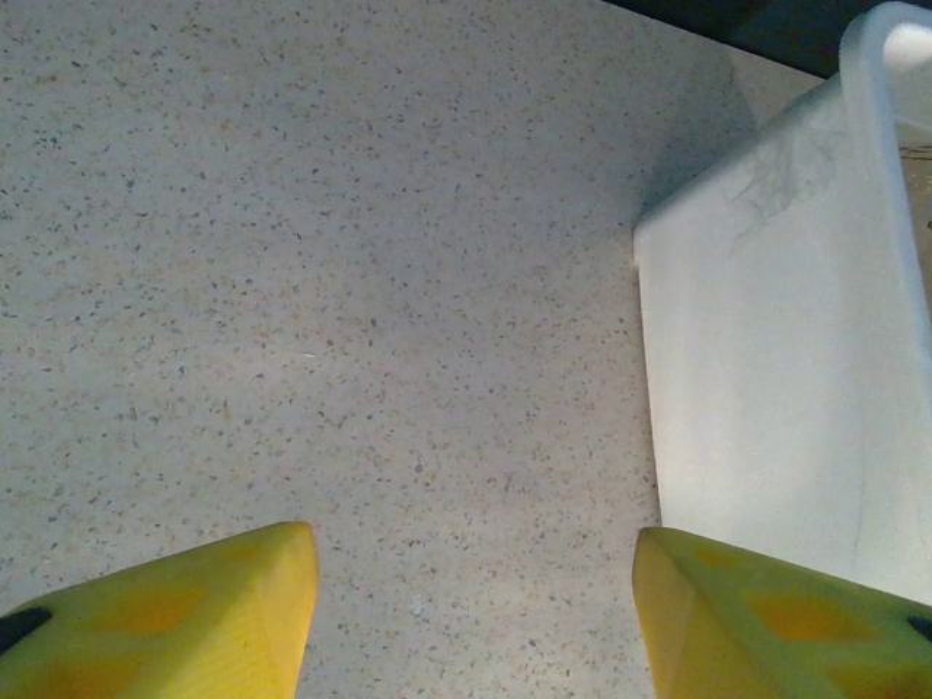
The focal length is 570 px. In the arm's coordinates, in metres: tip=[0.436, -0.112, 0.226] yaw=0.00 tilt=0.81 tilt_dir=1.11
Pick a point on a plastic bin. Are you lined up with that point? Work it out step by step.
Plastic bin: at (788, 341)
Spot straight below the gripper: (296, 506)
Offset right in the picture ≈ 0.208 m
Offset up in the picture ≈ 0.080 m
Picture right, in the arm's axes = (cos(yaw), sin(yaw)) = (cos(0.00), sin(0.00)) = (1.000, 0.000)
Picture up, in the arm's axes = (-sin(yaw), cos(yaw)) = (0.000, 1.000)
Move = offset right × picture right + offset up × picture up = 0.208 × (1.000, 0.000) + 0.080 × (0.000, 1.000) = (0.208, 0.080) m
Target = tip + move = (0.436, -0.112) + (0.208, 0.080) = (0.644, -0.032) m
Distance to move = √(0.208² + 0.080²) = 0.223 m
Lined up (within 0.02 m)? 0.223 ≥ 0.02, so no
